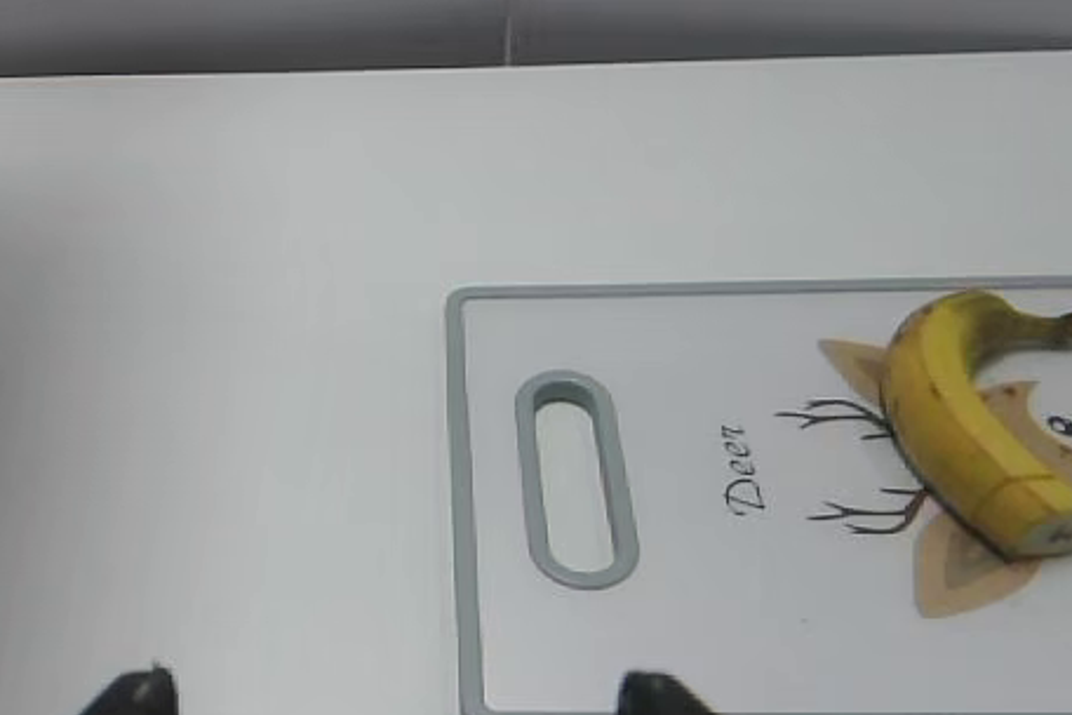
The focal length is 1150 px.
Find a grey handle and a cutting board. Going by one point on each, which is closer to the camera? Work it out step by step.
Grey handle: pixel (560, 386), depth ≈ 48.9 cm
Cutting board: pixel (774, 563), depth ≈ 42.4 cm
Compare the depths: 42.4 < 48.9
Answer: cutting board
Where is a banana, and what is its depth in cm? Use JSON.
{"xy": [979, 469], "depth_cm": 41.5}
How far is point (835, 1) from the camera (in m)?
0.674
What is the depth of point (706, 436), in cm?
46.7
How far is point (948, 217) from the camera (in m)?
0.560
